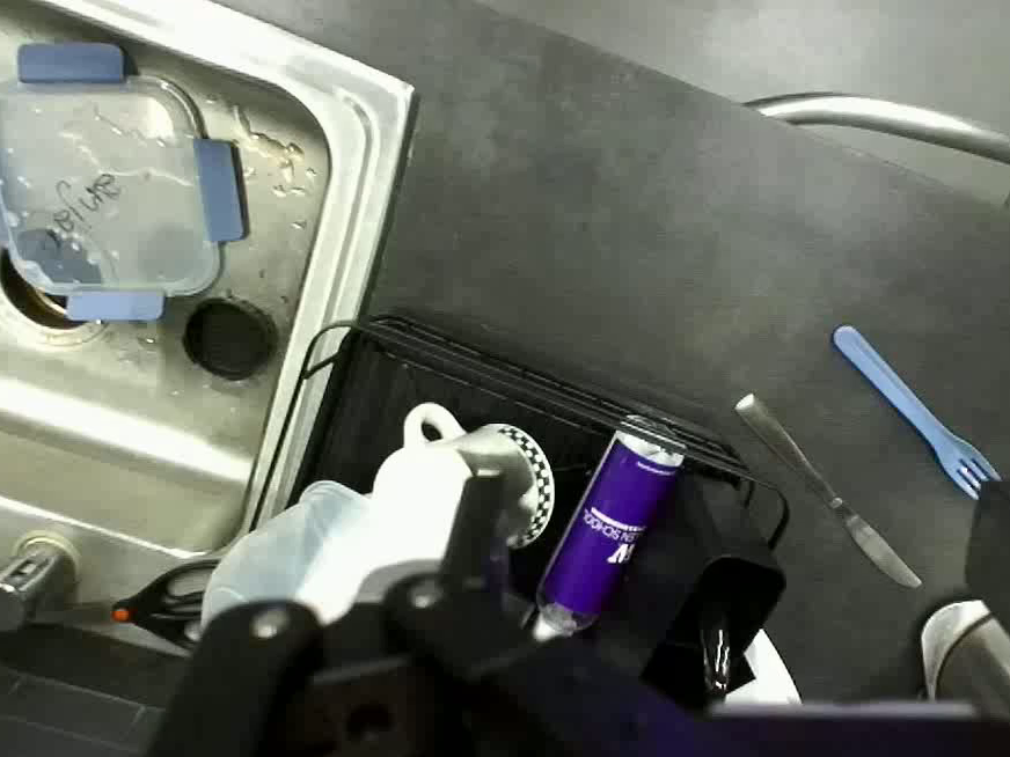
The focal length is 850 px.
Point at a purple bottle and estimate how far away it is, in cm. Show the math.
Pixel: (612, 528)
Opposite edges: (570, 523), (632, 554)
Size in the image = sqrt((632 - 570)^2 + (554 - 523)^2) = 69 px
Real size: about 4.6 cm
Distance = focal length * real size / size in the image = 850 * 4.6 / 69 = 56.7 cm
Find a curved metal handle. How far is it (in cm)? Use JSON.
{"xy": [952, 129], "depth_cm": 62.8}
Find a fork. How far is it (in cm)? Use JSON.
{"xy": [907, 405], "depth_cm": 62.6}
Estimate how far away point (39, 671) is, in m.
0.68
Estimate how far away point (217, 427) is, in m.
0.64
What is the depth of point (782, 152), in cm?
56.4
